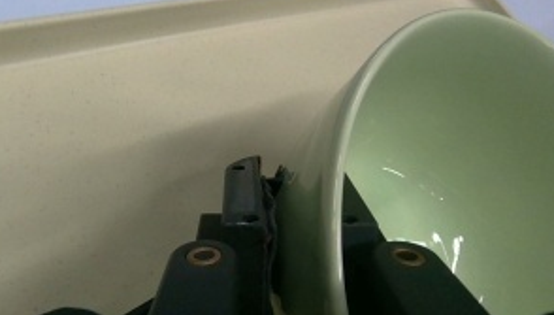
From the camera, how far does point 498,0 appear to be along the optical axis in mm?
289

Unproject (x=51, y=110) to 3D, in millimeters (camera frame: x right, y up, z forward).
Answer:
(-76, 16, 133)

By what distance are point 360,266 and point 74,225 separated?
0.089 metres

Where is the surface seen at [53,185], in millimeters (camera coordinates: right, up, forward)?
(-70, -9, 122)

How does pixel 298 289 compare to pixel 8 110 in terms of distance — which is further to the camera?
pixel 8 110

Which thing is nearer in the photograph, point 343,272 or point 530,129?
point 343,272

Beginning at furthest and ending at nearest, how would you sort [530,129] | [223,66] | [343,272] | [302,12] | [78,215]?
[302,12] > [223,66] > [530,129] > [78,215] > [343,272]

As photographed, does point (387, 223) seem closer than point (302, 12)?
Yes

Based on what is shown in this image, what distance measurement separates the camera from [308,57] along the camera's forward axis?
20.2 cm

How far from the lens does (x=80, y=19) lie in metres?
0.142

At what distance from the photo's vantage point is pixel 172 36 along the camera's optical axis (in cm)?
17.0

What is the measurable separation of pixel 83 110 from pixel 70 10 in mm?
48

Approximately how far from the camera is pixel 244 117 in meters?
0.167

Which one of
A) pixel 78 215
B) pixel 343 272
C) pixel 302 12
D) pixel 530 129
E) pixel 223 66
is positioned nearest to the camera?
pixel 343 272

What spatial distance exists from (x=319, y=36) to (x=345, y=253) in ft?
0.518

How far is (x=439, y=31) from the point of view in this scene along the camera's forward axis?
115 mm

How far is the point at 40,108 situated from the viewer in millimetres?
131

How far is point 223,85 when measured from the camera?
0.170 metres

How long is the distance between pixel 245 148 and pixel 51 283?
8.3 centimetres

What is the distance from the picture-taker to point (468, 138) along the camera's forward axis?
168 mm

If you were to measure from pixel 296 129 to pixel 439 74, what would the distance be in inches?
2.35

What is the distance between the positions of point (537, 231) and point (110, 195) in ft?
0.524

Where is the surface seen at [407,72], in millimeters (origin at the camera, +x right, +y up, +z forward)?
(42, 27, 137)
